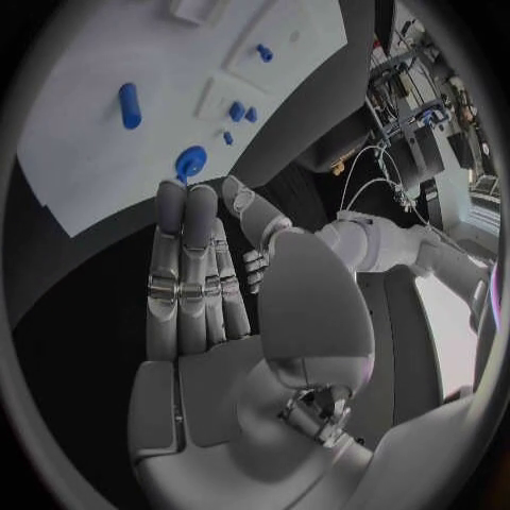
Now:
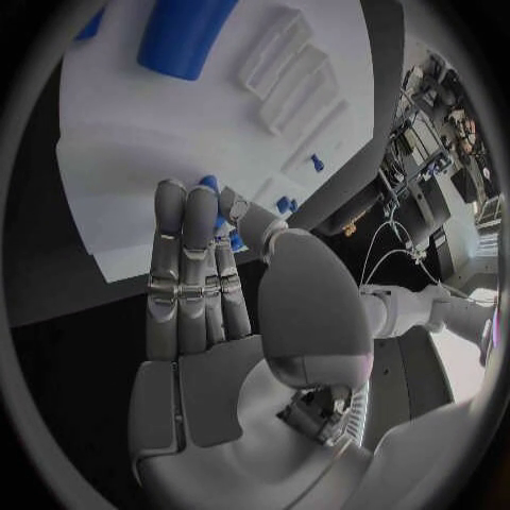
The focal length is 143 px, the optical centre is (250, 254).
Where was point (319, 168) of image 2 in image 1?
[266, 57]
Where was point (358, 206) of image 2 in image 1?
[347, 144]
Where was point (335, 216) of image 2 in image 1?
[320, 151]
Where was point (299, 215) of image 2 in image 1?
[265, 134]
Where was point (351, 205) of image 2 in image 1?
[338, 141]
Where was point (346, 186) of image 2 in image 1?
[325, 106]
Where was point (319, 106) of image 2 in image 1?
out of view
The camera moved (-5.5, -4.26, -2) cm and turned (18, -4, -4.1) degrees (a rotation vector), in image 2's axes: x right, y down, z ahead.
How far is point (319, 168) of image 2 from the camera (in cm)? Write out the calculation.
Same point in image 1: (266, 57)
Lens distortion: too large to triangulate
Depth by eye ≈ 16.4 cm
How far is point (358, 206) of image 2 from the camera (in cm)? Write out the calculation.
Same point in image 1: (347, 144)
Lens distortion: too large to triangulate
Depth by eye ≈ 114.5 cm
